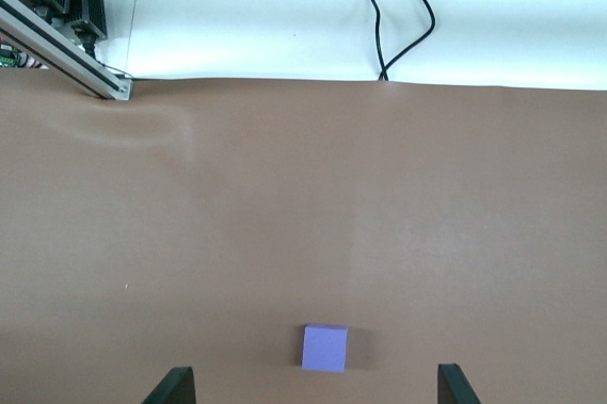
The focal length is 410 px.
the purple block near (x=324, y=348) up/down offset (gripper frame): down: 168 mm
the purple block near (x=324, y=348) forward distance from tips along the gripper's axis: 412 mm
